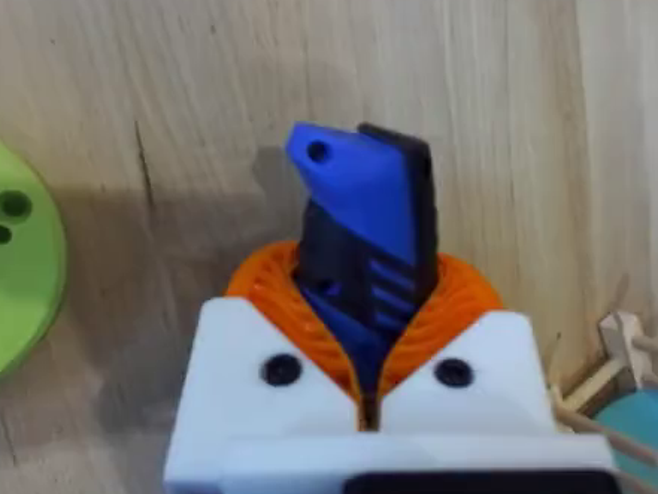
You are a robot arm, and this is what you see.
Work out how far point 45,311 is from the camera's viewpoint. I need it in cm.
I'd say 17.7 centimetres.
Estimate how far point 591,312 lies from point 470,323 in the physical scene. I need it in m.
About 0.200 metres apart.
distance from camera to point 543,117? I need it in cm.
Close to 28.8 centimetres.
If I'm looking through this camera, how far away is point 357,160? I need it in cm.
15.2 centimetres from the camera.
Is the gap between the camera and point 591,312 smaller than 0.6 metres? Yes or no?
yes
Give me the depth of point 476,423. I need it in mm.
It's roughly 112 millimetres from the lens.
